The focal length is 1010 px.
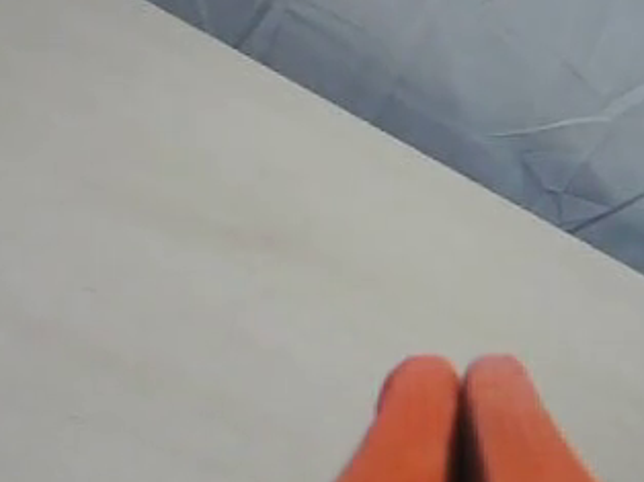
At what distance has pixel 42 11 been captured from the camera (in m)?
0.597

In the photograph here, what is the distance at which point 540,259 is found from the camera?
646 mm

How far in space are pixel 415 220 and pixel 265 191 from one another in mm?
103

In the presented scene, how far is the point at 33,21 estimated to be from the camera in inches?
23.02

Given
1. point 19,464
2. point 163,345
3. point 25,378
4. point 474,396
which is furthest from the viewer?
point 163,345

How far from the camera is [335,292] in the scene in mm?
508

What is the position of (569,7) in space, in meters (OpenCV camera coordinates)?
(0.172, -0.164, 0.685)

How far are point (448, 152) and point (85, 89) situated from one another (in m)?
0.298

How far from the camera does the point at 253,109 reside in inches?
24.52

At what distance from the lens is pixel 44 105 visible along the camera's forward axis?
0.521 metres

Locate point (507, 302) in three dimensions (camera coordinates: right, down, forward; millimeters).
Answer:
(107, 36, 580)

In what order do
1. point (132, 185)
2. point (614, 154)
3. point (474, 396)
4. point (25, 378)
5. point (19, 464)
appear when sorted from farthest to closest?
point (614, 154)
point (132, 185)
point (25, 378)
point (19, 464)
point (474, 396)

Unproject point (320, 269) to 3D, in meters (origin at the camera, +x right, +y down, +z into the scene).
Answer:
(0.000, 0.014, 0.519)

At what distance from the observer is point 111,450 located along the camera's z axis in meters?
0.369

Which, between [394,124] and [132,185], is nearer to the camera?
[132,185]

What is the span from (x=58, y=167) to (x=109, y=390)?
0.452ft

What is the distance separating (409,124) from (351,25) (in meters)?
0.085

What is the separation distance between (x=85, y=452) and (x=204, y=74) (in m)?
0.317

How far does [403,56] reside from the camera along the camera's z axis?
0.725 metres

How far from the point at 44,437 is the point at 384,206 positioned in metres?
0.288

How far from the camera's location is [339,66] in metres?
0.737

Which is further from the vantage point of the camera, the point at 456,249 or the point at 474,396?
the point at 456,249

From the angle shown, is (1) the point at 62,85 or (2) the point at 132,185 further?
(1) the point at 62,85
